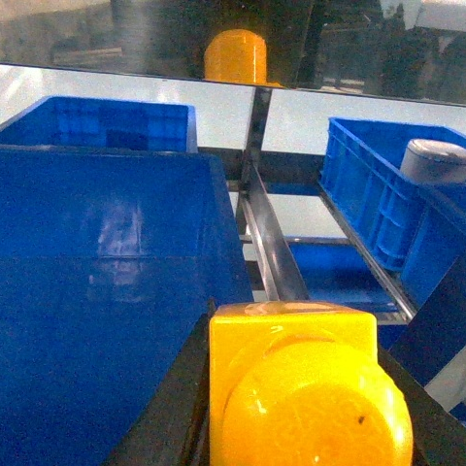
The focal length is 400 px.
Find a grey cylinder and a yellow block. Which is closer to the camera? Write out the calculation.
Grey cylinder: pixel (439, 160), depth ≈ 82.5 cm
Yellow block: pixel (298, 389), depth ≈ 6.1 cm
Comparison: 6.1 < 82.5
Closer to the camera: yellow block
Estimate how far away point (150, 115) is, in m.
0.911
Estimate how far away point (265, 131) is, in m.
0.964
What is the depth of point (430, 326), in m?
0.236
